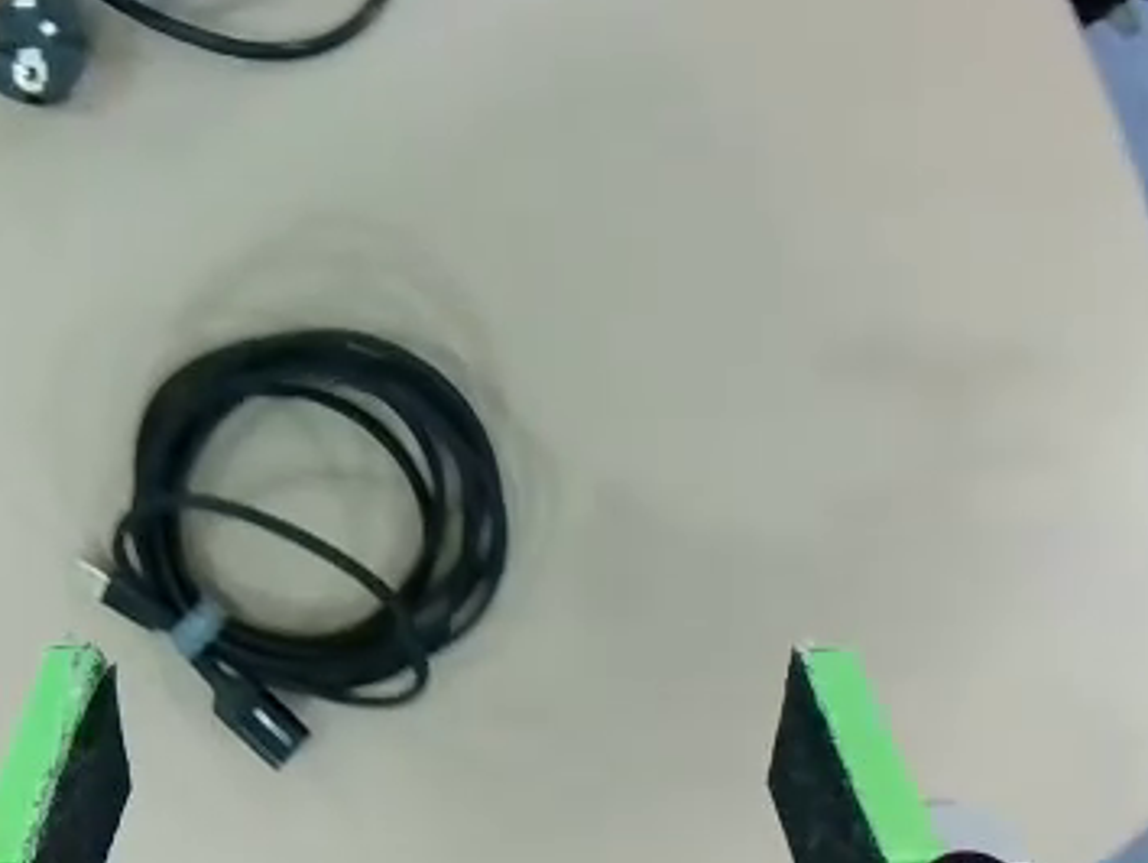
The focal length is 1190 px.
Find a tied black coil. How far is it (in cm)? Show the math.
Pixel: (358, 381)
Edges: (133, 483), (504, 542)
Apparent size = √((504 − 133)² + (542 − 483)²) = 376 px
Physical size ≈ 12.0 cm
Depth = focal length × physical size / apparent size = 1190 × 12.0 / 376 = 38.0 cm
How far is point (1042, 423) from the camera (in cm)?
42.1
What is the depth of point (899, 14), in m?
0.41
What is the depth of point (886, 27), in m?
0.41
